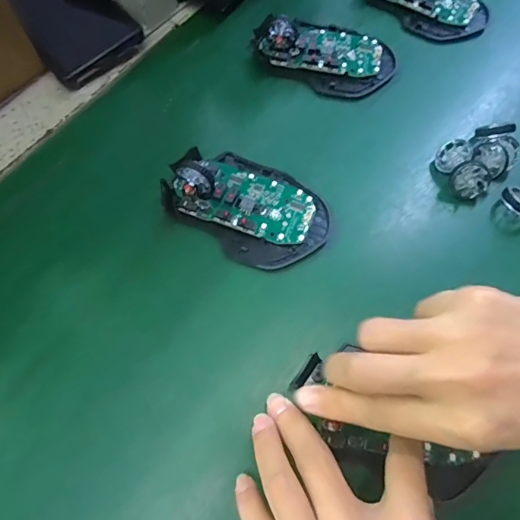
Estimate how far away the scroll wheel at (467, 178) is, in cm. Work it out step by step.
Endpoints: (448, 180), (491, 180)
Actual span ≈ 3.0 cm
Span in the image = 491 - 448 = 43 px
Focal length ≈ 440 px
Depth = focal length · actual span / span in the image = 440 · 3.0 / 43 = 30.7 cm
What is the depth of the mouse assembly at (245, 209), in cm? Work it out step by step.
Endpoints: (181, 156), (312, 253)
Actual span ≈ 11.5 cm
Span in the image = √((312 - 181)² + (253 - 156)²) = 163 px
Depth = focal length · actual span / span in the image = 440 · 11.5 / 163 = 31.0 cm
